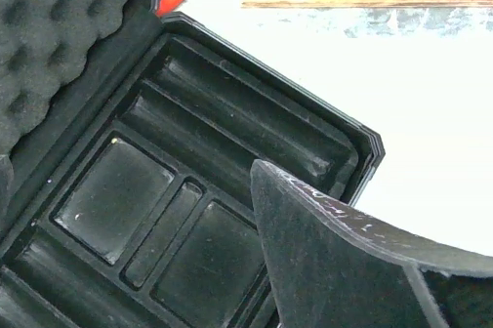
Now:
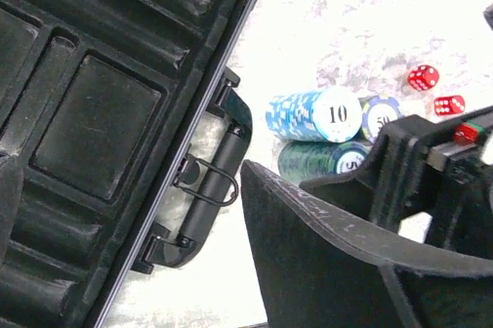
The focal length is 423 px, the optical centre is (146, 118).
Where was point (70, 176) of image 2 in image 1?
[184, 310]
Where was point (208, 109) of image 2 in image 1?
hidden
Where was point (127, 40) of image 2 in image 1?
[248, 192]
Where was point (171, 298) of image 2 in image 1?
out of view
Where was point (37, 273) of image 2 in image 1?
out of view
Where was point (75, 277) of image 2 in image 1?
out of view
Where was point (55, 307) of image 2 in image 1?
out of view
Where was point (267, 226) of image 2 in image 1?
on the gripper
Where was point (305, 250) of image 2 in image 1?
on the gripper
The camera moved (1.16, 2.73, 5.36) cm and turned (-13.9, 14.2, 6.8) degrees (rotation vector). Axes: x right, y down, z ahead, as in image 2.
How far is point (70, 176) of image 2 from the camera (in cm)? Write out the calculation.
In image 1: (184, 310)
Lens distortion: small
With the camera's turn undone = (184, 310) rotated by (13.9, -14.2, -6.8) degrees = (95, 197)
Shift in x = 95 - 70 = 25 px
Pixels from centre = 95 - 146 = -51 px
Depth = (focal length · move right - pixels from centre · move ahead) / shift = (423 · 1.16 - (-51) · 5.36) / 25 = (490.68 - (-273.36)) / 25 = 764.04 / 25 = 30.6 cm
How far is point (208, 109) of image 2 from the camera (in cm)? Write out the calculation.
In image 1: hidden, so can't triangulate
Depth ≈ 30.8 cm
